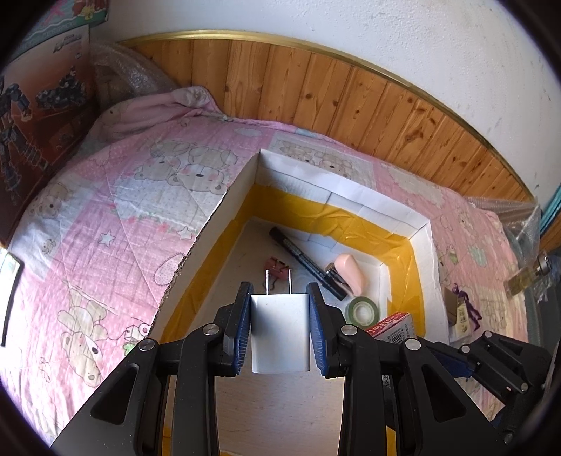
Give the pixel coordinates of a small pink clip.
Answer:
(274, 273)

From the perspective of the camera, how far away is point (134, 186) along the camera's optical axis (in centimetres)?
31.2

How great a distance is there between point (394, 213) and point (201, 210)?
0.882 ft

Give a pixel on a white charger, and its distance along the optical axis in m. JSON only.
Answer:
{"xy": [281, 333], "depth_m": 0.099}

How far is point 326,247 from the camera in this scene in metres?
0.31

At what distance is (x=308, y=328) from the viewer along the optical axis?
10.0 centimetres

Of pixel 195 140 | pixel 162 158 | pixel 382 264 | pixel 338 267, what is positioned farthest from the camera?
pixel 195 140

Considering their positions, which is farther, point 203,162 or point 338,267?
point 203,162

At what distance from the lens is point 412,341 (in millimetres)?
63

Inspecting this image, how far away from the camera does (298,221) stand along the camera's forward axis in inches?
11.17

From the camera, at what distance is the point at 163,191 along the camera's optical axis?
1.047ft

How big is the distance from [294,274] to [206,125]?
1.342 ft

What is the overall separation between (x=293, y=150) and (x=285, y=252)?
0.859 ft

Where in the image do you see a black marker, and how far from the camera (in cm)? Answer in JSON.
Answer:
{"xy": [309, 263], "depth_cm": 28.0}

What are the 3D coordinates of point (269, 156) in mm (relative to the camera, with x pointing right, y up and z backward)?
(-8, 81, -221)

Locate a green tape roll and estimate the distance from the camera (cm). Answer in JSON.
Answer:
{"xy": [363, 310], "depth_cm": 25.8}

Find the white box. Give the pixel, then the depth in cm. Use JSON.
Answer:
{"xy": [224, 207], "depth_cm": 18.0}

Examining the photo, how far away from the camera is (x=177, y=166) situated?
1.172ft

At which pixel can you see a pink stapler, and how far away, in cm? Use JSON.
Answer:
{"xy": [349, 274], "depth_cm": 25.6}

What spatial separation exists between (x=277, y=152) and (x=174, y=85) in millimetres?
330

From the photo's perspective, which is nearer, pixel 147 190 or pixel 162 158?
pixel 147 190

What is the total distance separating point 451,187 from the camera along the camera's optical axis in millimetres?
549

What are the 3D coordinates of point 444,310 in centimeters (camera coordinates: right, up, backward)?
(16.4, -7.7, -15.5)
